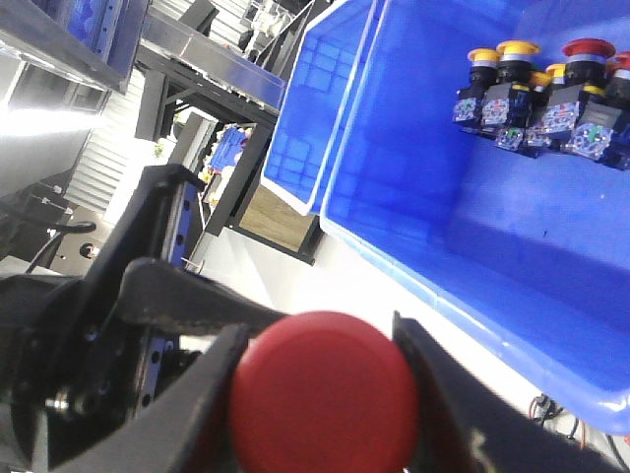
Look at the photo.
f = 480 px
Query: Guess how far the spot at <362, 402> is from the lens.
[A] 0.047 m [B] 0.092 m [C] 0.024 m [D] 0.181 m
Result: B
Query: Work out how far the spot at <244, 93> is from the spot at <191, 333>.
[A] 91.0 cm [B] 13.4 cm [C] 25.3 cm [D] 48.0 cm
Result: A
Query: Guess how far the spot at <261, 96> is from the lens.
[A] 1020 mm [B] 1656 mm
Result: A
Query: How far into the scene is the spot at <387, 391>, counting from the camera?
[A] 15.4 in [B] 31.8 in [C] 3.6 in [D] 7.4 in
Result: C
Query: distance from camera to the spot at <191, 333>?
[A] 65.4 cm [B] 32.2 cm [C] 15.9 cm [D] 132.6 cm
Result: C
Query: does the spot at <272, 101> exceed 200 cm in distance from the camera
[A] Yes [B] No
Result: B
